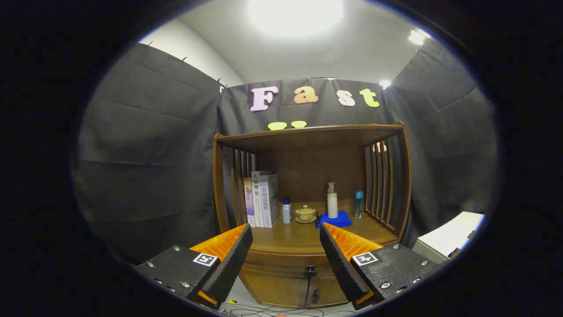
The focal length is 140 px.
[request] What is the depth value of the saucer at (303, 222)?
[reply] 55.1 cm.
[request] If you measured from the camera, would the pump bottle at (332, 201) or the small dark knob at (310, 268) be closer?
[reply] The small dark knob.
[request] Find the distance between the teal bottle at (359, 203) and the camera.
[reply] 54.3 cm.
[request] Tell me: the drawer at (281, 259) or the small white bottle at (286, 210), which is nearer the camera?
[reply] The drawer.
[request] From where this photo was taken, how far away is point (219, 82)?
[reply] 125.6 cm.
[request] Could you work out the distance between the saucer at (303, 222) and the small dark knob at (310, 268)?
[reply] 26.0 cm.
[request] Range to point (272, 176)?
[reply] 59.3 cm.
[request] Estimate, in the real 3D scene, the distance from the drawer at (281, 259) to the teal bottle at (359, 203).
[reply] 41.3 cm.
